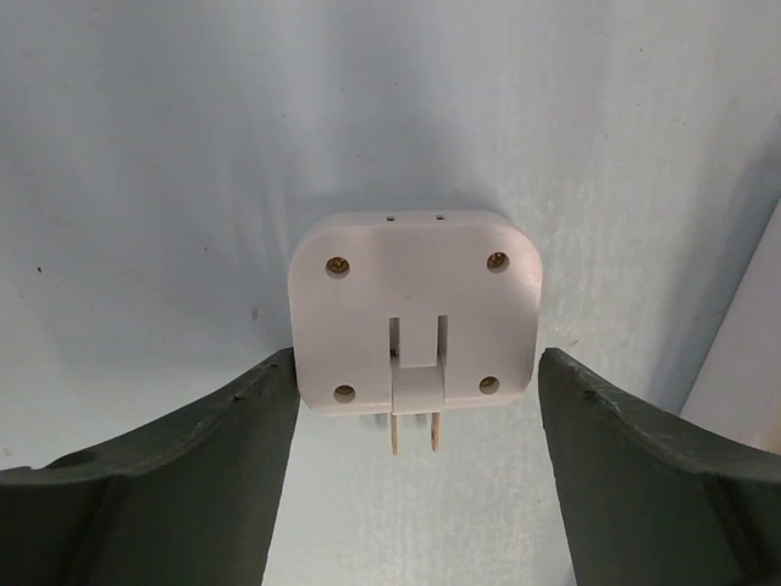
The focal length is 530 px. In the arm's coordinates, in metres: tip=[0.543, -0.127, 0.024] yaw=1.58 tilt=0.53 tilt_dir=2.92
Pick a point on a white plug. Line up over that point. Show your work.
White plug: pixel (414, 283)
Where the gripper would land: (417, 360)
Error right in the picture ~ -0.002 m
Error up in the picture ~ 0.027 m
Picture right, in the arm's axes = (cos(yaw), sin(yaw)) = (cos(1.58), sin(1.58)) = (-0.009, 1.000)
Picture up, in the arm's axes = (-sin(yaw), cos(yaw)) = (-1.000, -0.009)
Move = error right * picture right + error up * picture up = -0.002 * (-0.009, 1.000) + 0.027 * (-1.000, -0.009) = (-0.027, -0.002) m
New position = tip + move = (0.543, -0.127) + (-0.027, -0.002) = (0.516, -0.129) m
Length of the move = sqrt((-0.027)**2 + (-0.002)**2) = 0.027 m
Lined up before moving (within 0.02 m)? 0.027 >= 0.02, so no
